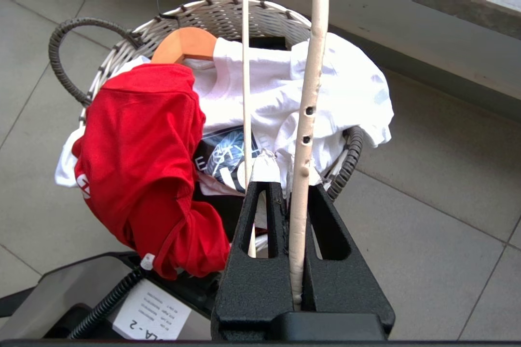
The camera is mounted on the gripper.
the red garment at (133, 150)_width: 124 mm.
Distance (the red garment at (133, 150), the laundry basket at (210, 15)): 237 mm.
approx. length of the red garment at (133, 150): 255 mm.
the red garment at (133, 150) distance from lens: 327 mm.
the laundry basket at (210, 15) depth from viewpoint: 439 mm.
